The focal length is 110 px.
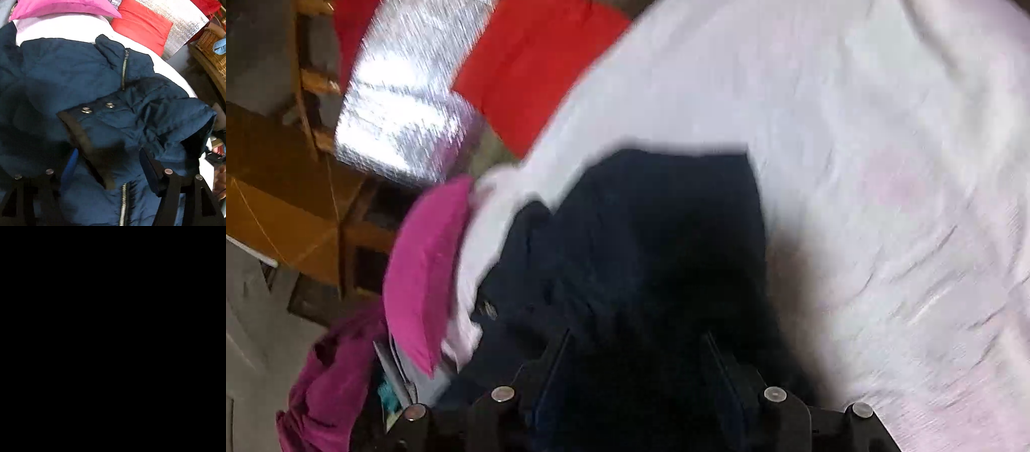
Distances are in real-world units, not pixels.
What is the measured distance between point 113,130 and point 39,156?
3.94 inches

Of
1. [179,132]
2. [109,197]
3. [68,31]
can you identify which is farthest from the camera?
[68,31]

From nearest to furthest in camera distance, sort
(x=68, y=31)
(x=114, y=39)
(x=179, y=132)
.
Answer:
1. (x=179, y=132)
2. (x=68, y=31)
3. (x=114, y=39)

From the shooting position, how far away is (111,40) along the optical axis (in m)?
0.22

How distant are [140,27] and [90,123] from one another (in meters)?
0.65

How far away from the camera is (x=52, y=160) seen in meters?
0.10

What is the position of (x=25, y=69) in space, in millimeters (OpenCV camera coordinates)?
(-137, -72, 129)

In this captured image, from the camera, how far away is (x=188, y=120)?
0.487 ft

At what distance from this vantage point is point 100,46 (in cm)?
21.8

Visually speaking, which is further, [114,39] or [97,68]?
[114,39]

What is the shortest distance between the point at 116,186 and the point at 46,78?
174 mm

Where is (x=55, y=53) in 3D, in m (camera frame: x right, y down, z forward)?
(-0.103, -0.112, 0.168)

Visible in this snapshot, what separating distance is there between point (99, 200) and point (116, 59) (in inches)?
9.72

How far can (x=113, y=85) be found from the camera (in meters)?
0.20

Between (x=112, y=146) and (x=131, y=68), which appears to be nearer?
(x=112, y=146)

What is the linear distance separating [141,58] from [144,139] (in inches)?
7.51

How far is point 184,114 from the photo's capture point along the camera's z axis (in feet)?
0.49

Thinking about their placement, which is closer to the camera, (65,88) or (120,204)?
(120,204)

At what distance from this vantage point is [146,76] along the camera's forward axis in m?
0.25

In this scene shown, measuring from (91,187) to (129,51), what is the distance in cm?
26.1

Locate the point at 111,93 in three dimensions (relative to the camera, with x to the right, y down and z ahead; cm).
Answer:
(-0.3, -3.4, 19.2)

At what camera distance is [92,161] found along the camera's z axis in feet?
0.39

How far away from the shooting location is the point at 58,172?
6.5cm
